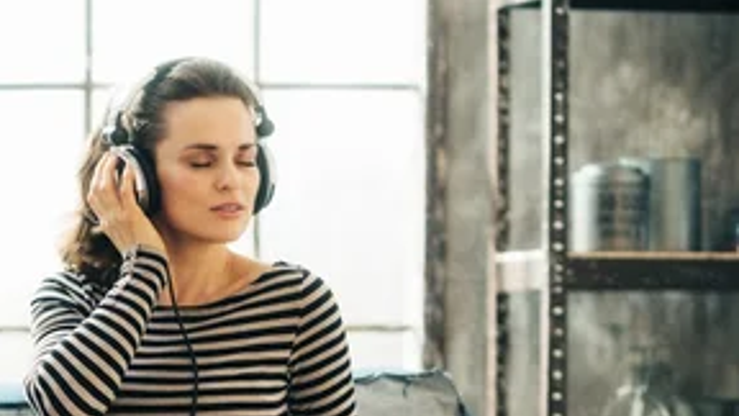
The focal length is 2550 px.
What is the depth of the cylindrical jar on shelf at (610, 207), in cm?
454.7
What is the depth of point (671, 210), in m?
4.62
